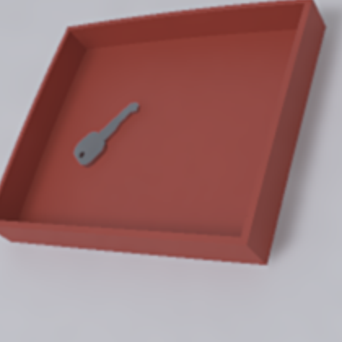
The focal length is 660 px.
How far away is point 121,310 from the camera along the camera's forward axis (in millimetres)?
317

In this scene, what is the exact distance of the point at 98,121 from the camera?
1.267 ft

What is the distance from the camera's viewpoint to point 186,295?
11.89 inches

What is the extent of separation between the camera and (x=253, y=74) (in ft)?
1.130
